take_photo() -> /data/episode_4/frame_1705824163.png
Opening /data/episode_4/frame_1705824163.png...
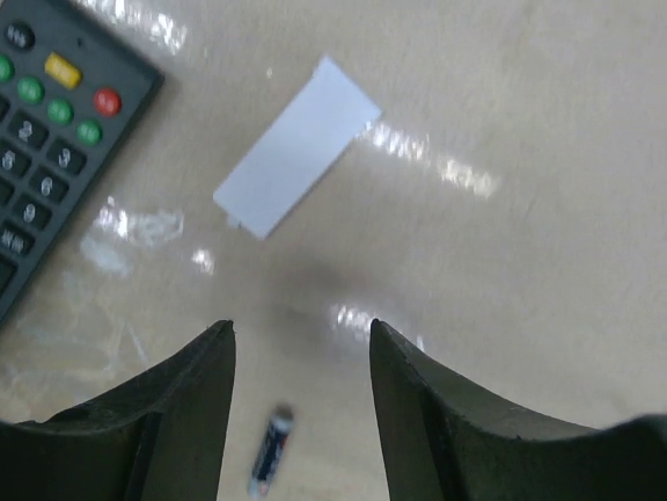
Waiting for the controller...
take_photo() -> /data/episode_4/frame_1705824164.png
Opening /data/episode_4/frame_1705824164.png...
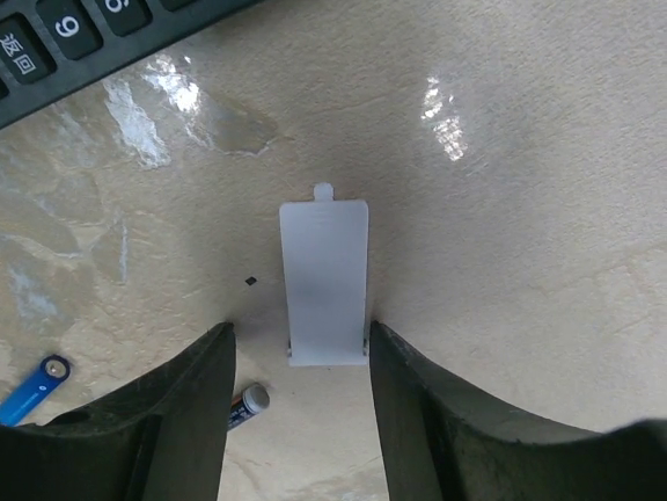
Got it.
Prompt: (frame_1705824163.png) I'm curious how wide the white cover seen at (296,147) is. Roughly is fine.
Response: 25 mm

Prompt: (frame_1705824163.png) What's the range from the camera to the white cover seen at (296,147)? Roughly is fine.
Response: 157 mm

